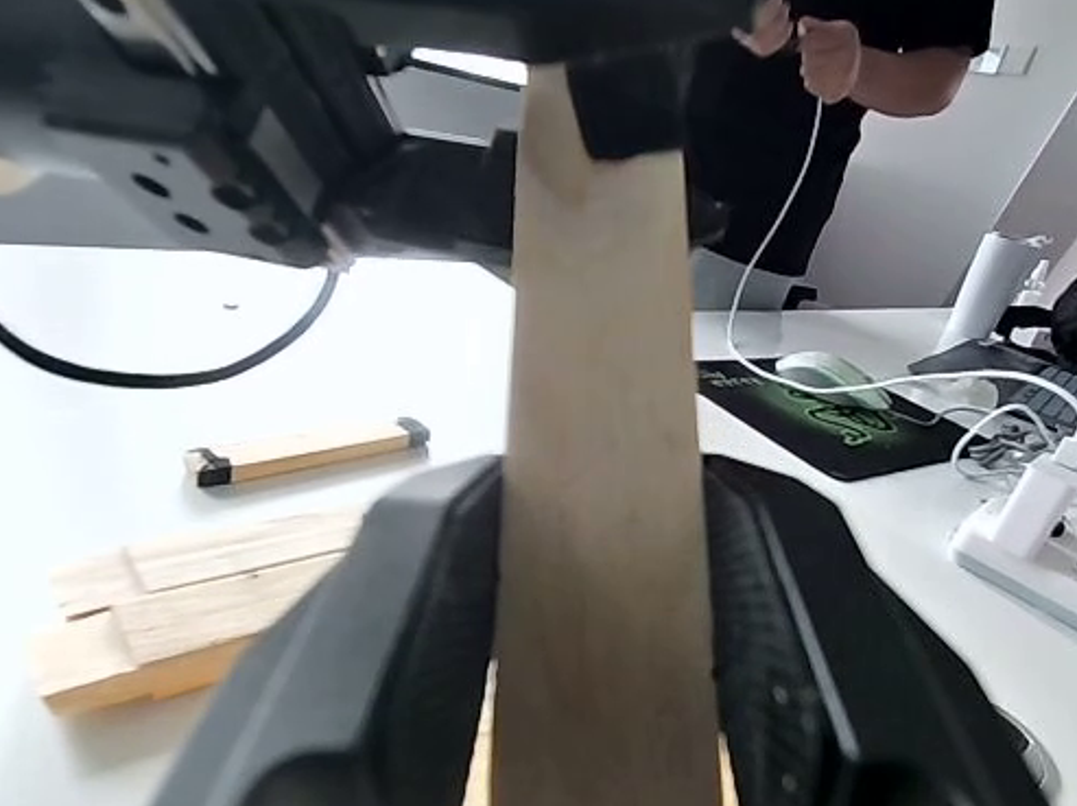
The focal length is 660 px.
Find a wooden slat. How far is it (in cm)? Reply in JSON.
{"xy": [604, 778], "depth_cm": 7.8}
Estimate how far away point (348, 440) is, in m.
0.392
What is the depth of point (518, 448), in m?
0.093
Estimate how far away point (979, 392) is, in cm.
76.3
